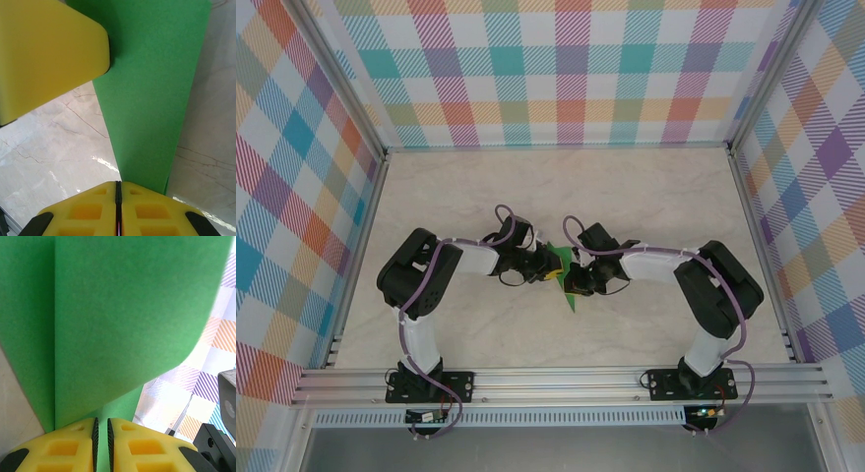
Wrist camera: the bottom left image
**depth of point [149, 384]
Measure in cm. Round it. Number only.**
17

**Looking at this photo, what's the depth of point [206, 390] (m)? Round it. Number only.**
0.65

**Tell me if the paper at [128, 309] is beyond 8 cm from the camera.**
nope

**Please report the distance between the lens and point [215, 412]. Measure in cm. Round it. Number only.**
65

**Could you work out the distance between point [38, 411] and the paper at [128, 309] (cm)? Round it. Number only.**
5

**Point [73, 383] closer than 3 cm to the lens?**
nope

